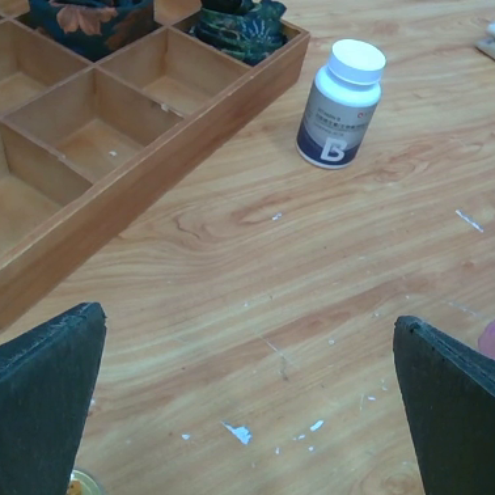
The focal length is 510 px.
Q1. does the gripper need to shift left to line up with the white-capped bottle
Answer yes or no.
A1. no

Q2. Could you work out how far sideways the hand has to go to line up with the wooden tray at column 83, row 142?
A2. 12.7 cm left

Q3. Along the line the hand is pointing, how far ahead of the fingertips does the wooden tray lie?
A3. 22.2 cm

Q4. How far to go forward till I'm level with the white-capped bottle?
A4. 23.9 cm

